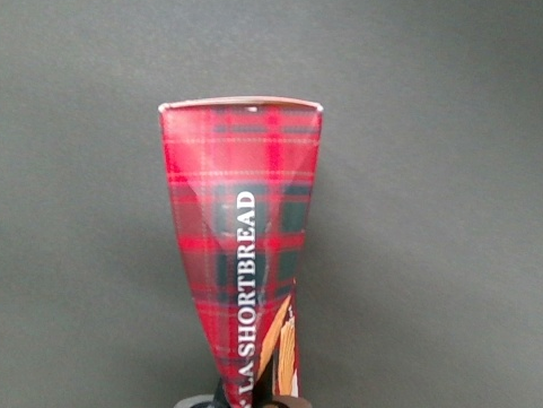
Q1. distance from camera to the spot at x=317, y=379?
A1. Estimated at 22.5 cm.

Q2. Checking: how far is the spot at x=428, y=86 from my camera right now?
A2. Looks like 21.6 cm.

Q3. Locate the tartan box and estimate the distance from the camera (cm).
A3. x=242, y=216, 10.6 cm

